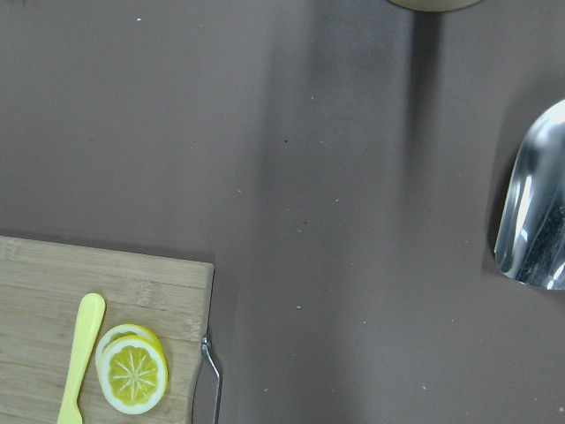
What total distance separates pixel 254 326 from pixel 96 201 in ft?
0.600

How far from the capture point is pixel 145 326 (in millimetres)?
344

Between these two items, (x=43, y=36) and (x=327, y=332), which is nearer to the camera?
(x=327, y=332)

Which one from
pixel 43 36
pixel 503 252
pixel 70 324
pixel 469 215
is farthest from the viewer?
pixel 43 36

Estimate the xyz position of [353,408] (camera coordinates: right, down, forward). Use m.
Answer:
(0.056, 0.159, 0.329)

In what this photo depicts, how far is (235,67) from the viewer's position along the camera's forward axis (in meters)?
0.364

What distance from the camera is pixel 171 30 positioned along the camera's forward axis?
37.5 centimetres

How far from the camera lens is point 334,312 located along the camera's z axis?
336 mm

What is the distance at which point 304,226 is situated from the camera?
13.58 inches

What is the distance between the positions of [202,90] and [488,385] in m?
0.340

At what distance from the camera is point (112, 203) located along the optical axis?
1.217ft

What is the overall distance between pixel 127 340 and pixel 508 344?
0.300 meters

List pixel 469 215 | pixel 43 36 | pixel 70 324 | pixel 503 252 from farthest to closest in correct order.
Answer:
pixel 43 36 → pixel 70 324 → pixel 469 215 → pixel 503 252

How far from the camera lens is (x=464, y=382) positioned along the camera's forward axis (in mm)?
318

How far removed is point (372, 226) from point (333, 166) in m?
0.060

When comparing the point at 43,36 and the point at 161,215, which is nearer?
the point at 161,215

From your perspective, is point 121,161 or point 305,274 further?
point 121,161

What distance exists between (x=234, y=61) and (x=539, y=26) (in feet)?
0.836

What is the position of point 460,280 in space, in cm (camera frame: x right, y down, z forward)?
(14.0, 5.5, 32.4)

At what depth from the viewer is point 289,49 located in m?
0.358

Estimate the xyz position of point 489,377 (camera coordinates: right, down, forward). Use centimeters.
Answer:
(16.0, 13.0, 31.6)

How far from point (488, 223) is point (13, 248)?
0.415 metres

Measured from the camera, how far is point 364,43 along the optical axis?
0.349 meters
